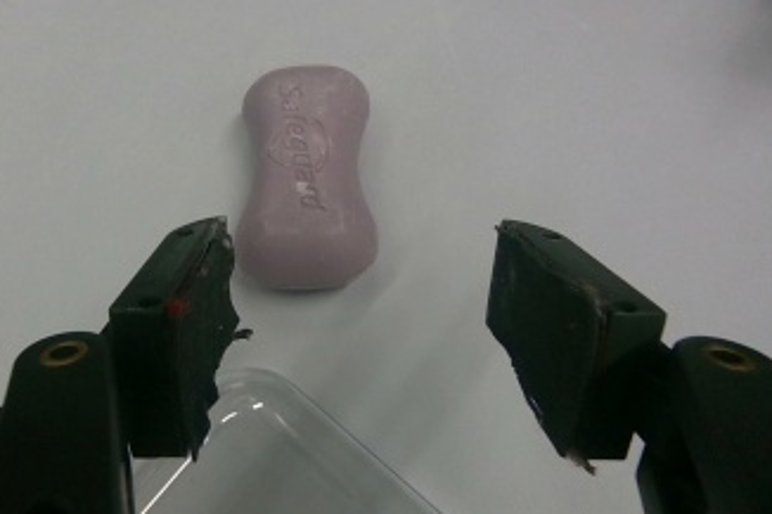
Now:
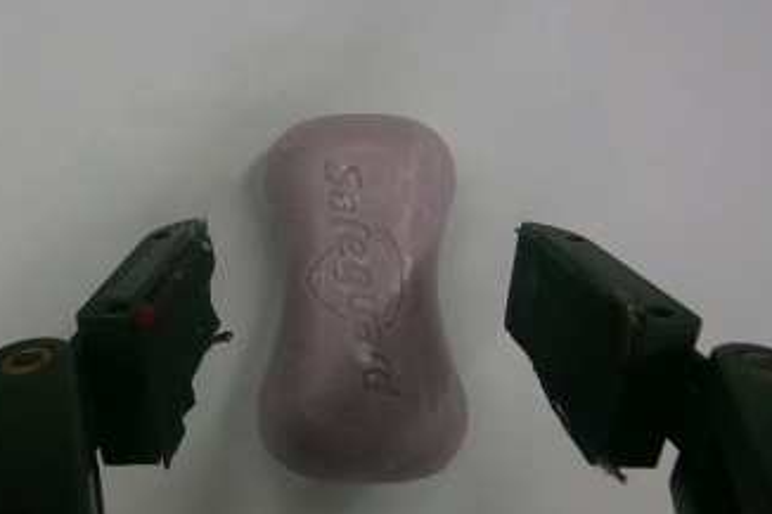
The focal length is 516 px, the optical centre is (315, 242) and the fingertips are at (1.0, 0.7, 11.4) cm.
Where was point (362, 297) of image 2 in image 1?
[301, 156]
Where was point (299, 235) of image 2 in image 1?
[262, 130]
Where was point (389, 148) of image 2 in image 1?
[319, 75]
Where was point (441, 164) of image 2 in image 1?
[356, 88]
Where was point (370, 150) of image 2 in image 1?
[307, 77]
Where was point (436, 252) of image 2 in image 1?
[358, 142]
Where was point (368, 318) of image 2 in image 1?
[304, 167]
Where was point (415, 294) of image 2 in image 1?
[337, 156]
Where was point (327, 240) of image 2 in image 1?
[279, 127]
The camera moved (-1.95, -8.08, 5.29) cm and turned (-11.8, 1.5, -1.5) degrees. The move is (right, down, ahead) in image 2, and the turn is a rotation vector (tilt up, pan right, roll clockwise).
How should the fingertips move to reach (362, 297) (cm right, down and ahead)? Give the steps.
Match in image 1: (301, 156)
Lens distortion: small
Corrected for the turn = (301, 156) rotated by (11.8, -1.5, 1.5) degrees = (290, 41)
Disparity in y = 41 - 297 = -256 px
Pixels from centre = 41 - 242 = -201 px
Depth = (focal length * move down - pixels from centre * move ahead) / disparity = (516 * (-8.08) - (-201) * 5.29) / (-256) = (-4169.28 - (-1063.29)) / (-256) = -3105.99 / (-256) = 12.1 cm
Right of the camera = (x - centre x) * depth / focal length = (362 - 315) * 12.1 / 516 = 1.1 cm
Down from the camera = (y - centre y) * depth / focal length = (297 - 242) * 12.1 / 516 = 1.3 cm
From the fingertips = (right, down, depth) - fingertips = (1.1, 1.3, 12.1) - (1.0, 0.7, 11.4) = (0.1, 0.6, 0.7) cm
Between the fingers? maybe
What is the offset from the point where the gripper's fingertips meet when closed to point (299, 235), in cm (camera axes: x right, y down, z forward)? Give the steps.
Match in image 1: (262, 130)
Lens distortion: small
Corrected for the turn = (262, 130) rotated by (11.8, -1.5, 1.5) degrees = (249, 10)
Disparity in y = 10 - 235 = -225 px
Pixels from centre = 10 - 242 = -232 px
Depth = (focal length * move down - pixels from centre * move ahead) / disparity = (516 * (-8.08) - (-232) * 5.29) / (-225) = (-4169.28 - (-1227.28)) / (-225) = -2942 / (-225) = 13.1 cm
Right of the camera = (x - centre x) * depth / focal length = (299 - 315) * 13.1 / 516 = -0.4 cm
Down from the camera = (y - centre y) * depth / focal length = (235 - 242) * 13.1 / 516 = -0.2 cm
From the fingertips = (right, down, depth) - fingertips = (-0.4, -0.2, 13.1) - (1.0, 0.7, 11.4) = (-1.4, -0.9, 1.7) cm
Between the fingers? no
